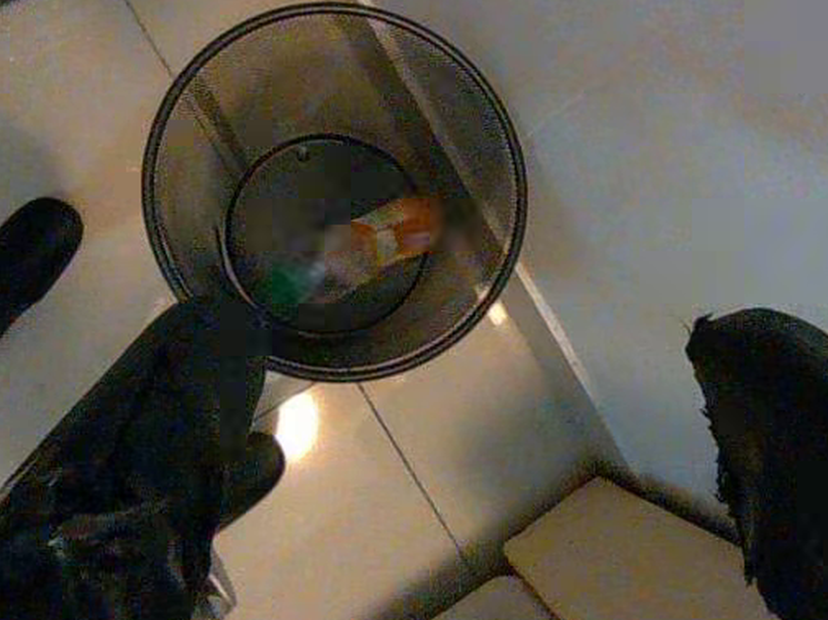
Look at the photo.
To fit around the bottle, the fingers should spread 0.066 metres.
Judging from the image, the bottle is about 0.194 metres long.
